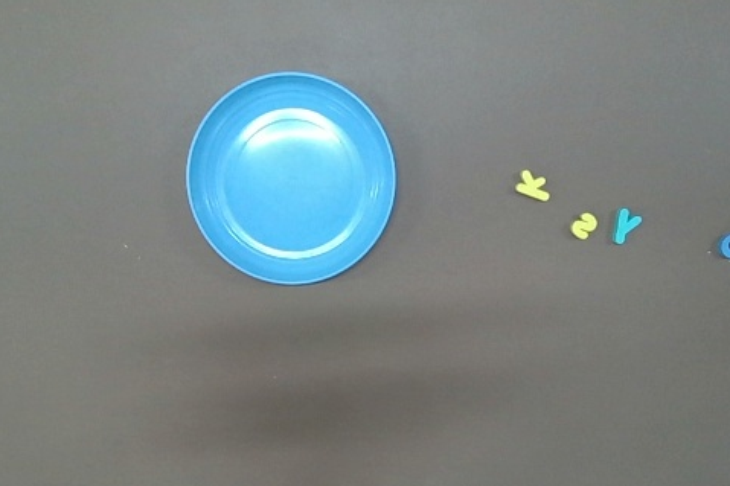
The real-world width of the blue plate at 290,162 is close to 0.197 m.
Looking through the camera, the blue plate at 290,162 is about 0.570 m away.
